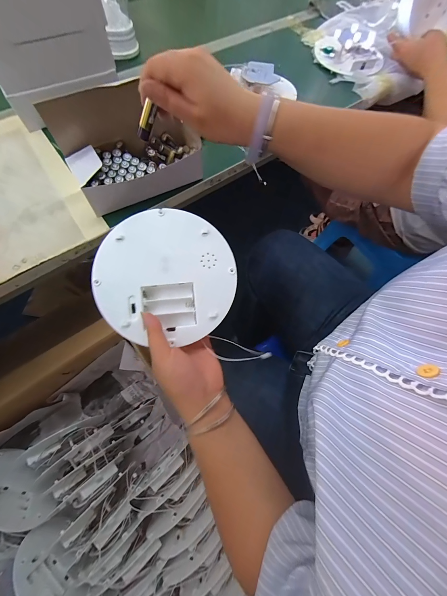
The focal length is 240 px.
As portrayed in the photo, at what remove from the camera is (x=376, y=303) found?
232 mm

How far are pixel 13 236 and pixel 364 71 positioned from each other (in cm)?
72.6

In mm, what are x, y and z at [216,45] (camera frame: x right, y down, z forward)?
(-15, -556, 526)

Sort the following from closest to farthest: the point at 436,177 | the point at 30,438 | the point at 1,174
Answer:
the point at 436,177 < the point at 1,174 < the point at 30,438

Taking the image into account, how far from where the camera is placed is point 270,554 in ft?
0.642

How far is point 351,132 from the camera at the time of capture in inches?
9.70

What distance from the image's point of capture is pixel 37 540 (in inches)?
14.88

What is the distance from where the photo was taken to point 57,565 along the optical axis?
37.1 centimetres

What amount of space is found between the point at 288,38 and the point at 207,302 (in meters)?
0.690

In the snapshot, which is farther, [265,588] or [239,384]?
[239,384]

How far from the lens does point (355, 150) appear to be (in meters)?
0.254

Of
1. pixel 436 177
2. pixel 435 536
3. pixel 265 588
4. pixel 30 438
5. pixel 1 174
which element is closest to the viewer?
pixel 265 588

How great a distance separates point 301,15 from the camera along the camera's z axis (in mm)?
592

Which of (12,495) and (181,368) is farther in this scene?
(12,495)

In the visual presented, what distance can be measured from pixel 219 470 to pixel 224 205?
0.621m

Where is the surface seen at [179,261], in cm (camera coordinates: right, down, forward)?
(-4.9, -4.0, 26.6)

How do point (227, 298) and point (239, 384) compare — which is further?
point (239, 384)

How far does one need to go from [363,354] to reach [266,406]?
0.242m

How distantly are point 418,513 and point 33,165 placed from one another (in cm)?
75.2

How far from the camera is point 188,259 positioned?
26.7cm

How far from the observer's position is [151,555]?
358mm

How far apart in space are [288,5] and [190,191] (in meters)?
0.839

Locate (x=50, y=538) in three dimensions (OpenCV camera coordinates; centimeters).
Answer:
(-28.3, 39.4, 39.1)
